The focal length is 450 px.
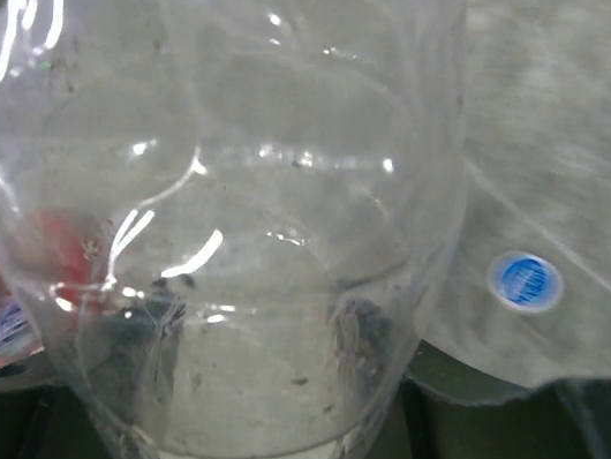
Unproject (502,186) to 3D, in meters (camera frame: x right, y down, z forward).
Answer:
(0.111, -0.024, 0.261)

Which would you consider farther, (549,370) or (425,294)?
(425,294)

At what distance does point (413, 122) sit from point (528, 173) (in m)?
0.075

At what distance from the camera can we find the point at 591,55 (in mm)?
256

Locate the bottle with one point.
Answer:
[212, 248]

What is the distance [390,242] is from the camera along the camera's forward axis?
0.284 meters

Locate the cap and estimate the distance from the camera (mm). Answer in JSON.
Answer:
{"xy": [525, 280], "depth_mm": 232}

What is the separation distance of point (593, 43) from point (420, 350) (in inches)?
9.72

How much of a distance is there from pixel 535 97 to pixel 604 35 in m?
0.046

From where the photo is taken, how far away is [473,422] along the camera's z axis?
4.7 cm

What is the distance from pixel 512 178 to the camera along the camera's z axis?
25.9 centimetres

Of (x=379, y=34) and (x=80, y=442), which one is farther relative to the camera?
(x=379, y=34)

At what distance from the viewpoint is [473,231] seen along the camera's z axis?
0.262 metres

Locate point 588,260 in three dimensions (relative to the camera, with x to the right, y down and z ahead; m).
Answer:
(0.144, 0.016, 0.236)

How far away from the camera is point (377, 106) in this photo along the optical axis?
302mm

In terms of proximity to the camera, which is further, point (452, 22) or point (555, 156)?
point (452, 22)

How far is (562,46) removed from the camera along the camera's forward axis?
0.864 ft

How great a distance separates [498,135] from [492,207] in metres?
0.043

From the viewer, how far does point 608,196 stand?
0.782 ft
